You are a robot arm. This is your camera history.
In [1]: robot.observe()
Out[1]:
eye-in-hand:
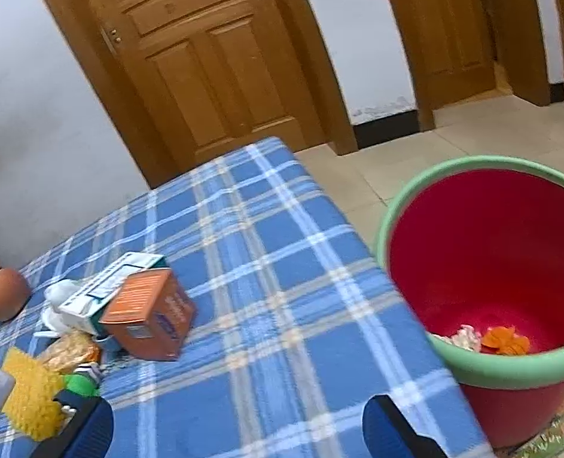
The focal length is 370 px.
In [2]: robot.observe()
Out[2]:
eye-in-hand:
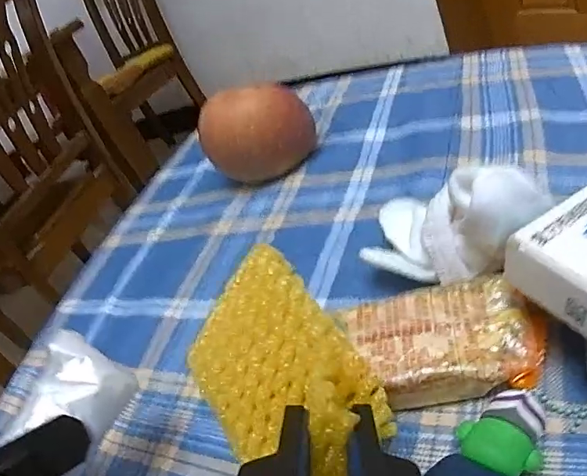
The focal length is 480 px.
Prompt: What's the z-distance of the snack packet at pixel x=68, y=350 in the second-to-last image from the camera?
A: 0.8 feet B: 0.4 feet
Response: A

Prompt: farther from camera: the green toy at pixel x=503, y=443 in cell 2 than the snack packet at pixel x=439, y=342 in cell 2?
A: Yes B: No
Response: B

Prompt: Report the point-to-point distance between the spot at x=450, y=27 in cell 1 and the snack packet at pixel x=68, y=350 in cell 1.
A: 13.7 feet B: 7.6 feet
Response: B

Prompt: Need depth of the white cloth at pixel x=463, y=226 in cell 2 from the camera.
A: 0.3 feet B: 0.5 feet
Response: B

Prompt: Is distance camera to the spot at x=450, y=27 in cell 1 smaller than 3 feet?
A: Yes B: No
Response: B

